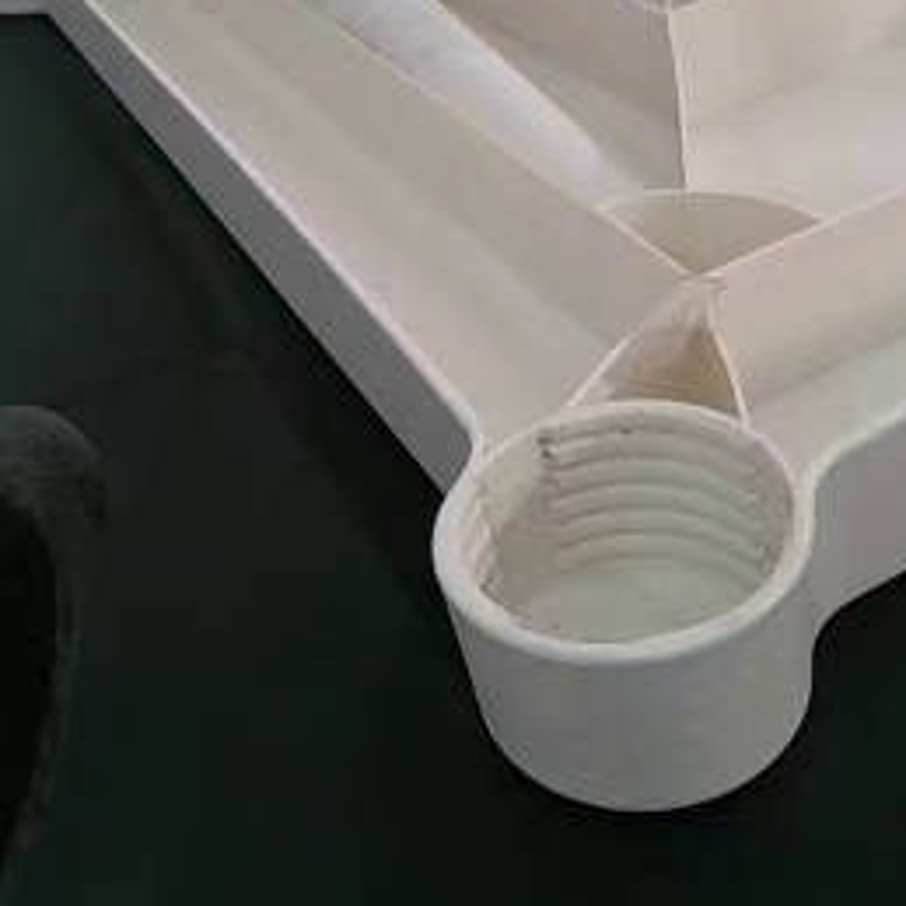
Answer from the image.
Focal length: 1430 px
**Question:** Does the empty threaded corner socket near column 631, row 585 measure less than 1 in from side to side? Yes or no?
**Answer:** no

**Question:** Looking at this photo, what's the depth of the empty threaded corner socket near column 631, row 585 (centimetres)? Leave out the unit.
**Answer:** 21.1

